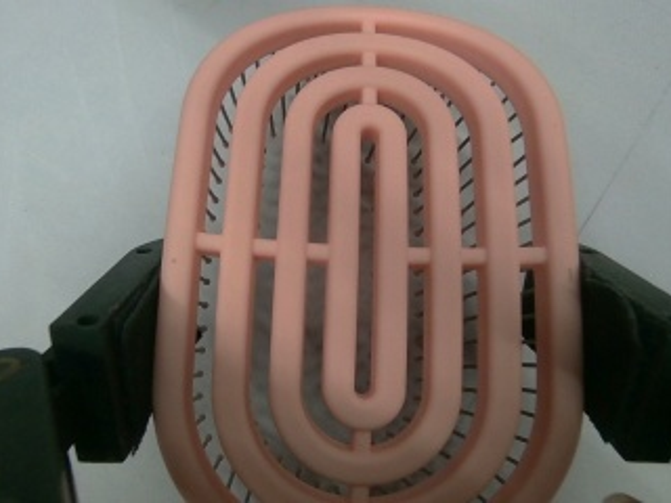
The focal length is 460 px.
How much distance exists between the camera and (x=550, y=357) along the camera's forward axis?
7.0 centimetres

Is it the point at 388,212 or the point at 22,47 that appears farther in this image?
the point at 22,47

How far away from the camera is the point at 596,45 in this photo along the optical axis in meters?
0.13

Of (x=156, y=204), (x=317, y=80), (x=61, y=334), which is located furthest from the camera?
(x=156, y=204)

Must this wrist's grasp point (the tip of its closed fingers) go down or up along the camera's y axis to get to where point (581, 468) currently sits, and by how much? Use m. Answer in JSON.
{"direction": "down", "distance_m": 0.044}

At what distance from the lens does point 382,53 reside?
3.37 inches

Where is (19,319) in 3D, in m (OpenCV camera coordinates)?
(-0.079, 0.017, 0.111)

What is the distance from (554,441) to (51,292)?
11.5cm

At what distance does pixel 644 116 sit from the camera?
126mm

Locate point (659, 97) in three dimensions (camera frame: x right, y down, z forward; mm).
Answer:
(89, -42, 127)

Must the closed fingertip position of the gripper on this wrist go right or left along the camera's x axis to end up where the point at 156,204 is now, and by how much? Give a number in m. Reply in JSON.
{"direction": "left", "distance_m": 0.052}

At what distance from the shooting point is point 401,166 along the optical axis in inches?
3.12

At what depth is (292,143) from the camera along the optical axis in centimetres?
7.9

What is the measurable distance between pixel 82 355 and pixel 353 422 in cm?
4.0

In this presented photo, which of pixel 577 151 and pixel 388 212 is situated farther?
pixel 577 151

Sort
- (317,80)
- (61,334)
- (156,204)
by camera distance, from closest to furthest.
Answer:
(61,334) < (317,80) < (156,204)

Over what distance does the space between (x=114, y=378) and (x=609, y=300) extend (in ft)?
0.24

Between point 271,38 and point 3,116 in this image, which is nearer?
point 271,38

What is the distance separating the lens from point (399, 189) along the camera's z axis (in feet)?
0.26

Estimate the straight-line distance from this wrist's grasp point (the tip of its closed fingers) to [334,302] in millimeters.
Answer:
40

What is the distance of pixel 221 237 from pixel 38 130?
0.278 ft

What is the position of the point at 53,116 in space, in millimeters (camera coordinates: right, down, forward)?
(-78, -37, 122)

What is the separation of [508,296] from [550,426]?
20 mm

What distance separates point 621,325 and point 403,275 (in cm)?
3.2

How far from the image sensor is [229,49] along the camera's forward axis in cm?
8.3

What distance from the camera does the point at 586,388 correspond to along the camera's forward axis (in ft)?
0.23

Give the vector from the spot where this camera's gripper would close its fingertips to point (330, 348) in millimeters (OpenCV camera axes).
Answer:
(-6, 9, -40)
